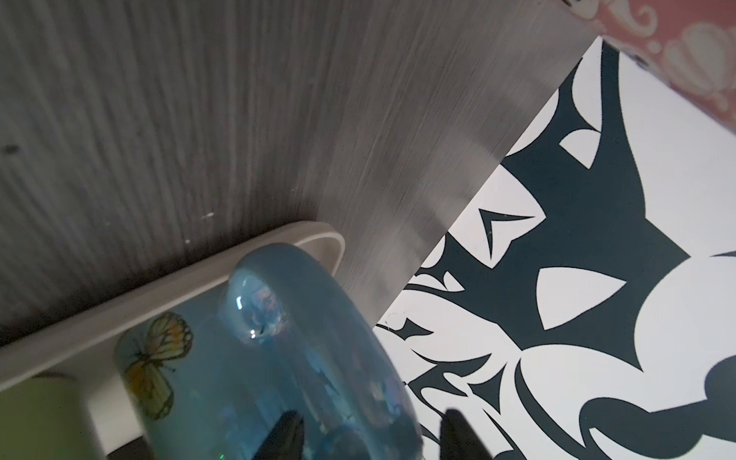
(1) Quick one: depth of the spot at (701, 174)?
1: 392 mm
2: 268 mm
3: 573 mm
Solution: 2
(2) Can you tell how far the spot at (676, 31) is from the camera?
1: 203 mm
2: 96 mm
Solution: 2
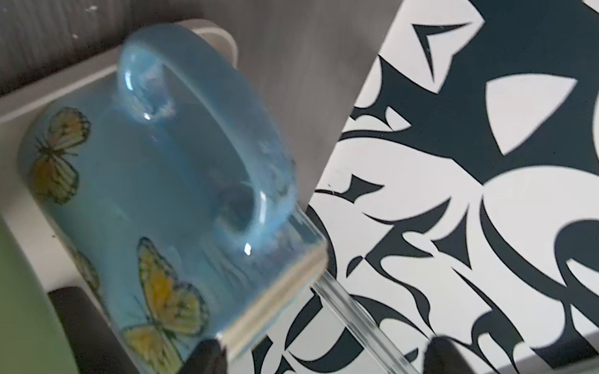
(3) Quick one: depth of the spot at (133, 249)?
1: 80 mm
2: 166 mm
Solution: 2
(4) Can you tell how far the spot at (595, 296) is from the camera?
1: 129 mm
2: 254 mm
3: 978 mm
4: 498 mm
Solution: 4
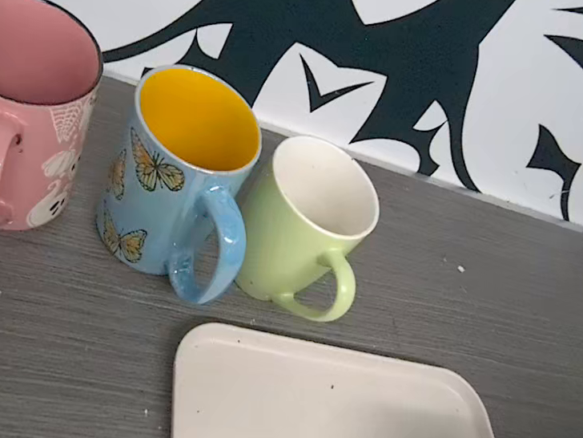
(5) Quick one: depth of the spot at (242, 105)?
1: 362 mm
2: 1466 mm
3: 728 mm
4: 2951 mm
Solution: 1
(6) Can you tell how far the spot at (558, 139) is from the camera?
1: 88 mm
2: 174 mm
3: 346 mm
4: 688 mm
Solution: 4
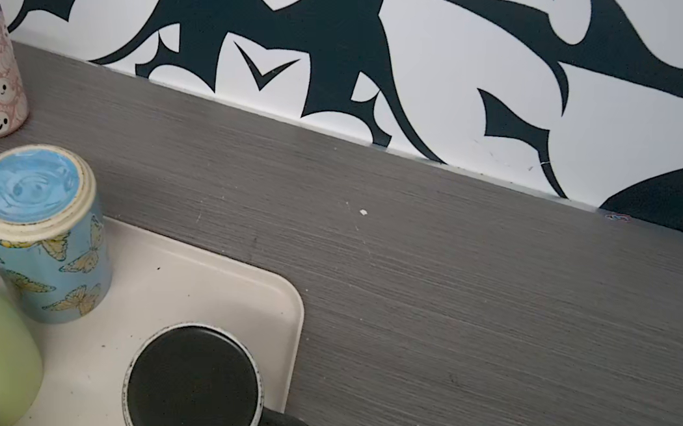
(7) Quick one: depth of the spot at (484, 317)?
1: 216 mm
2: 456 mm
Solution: 2
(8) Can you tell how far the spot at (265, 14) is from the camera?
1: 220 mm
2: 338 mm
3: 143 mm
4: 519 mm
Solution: 4
